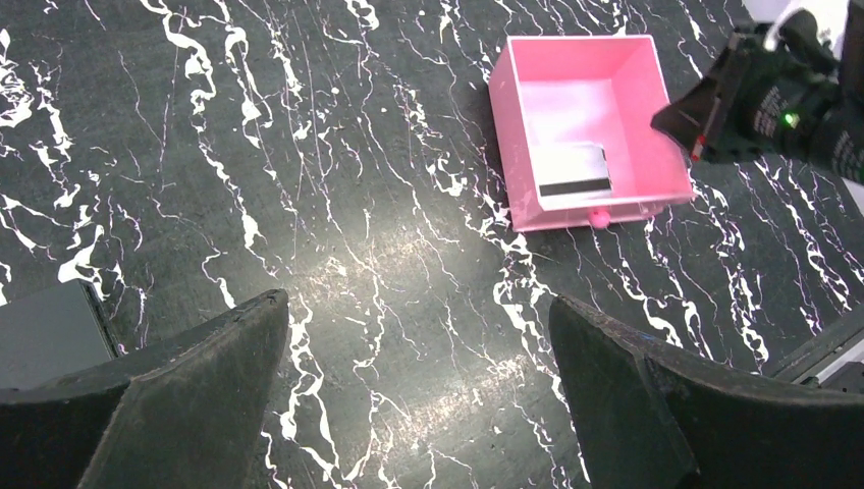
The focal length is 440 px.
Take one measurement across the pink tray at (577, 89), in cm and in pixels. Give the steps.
Actual span ≈ 18.3 cm
Edges: (572, 37), (606, 226)
Span in pixels = √((606 − 572)² + (226 − 37)²) = 192 px
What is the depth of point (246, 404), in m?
0.116
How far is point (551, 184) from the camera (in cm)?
43.1
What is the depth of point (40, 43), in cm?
35.8
